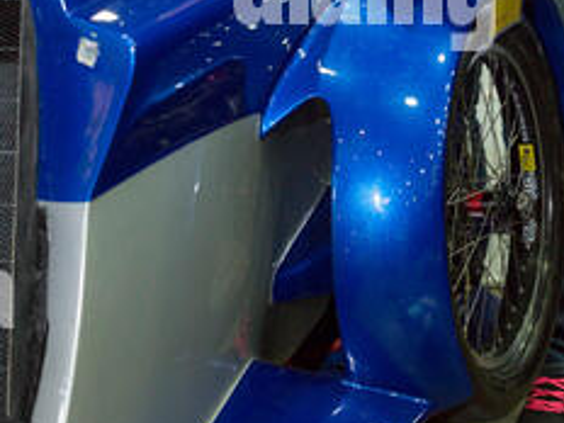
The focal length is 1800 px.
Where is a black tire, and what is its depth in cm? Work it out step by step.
Position in the image: (504, 212)
Edges: (504, 412), (514, 27)
Apparent span = √((514 − 504)² + (412 − 27)²) = 385 px
True span ≈ 52.0 cm
Depth = focal length × true span ÷ apparent span = 1800 × 52.0 ÷ 385 = 243.1 cm
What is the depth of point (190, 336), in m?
1.948
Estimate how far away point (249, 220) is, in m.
2.056
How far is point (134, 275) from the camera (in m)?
1.859
